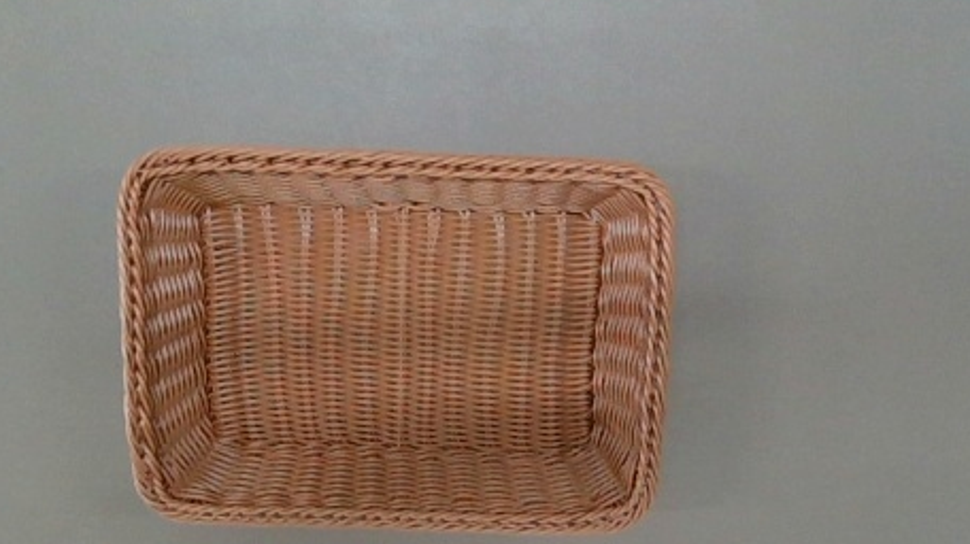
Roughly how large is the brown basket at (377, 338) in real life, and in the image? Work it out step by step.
Actual size ≈ 33.9 cm
Opposite edges: (124, 331), (666, 349)
Size in pixels = √((666 - 124)² + (349 - 331)²) = 542 px
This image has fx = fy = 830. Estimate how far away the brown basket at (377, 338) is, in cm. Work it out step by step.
Depth = focal length · actual size / size in pixels = 830 · 33.9 / 542 = 51.9 cm
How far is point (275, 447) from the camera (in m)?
0.588
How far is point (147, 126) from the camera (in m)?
0.548
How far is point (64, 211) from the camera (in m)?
0.556
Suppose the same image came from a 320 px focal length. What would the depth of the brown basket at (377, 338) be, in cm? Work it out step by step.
Depth = focal length · actual size / size in pixels = 320 · 33.9 / 542 = 20.0 cm
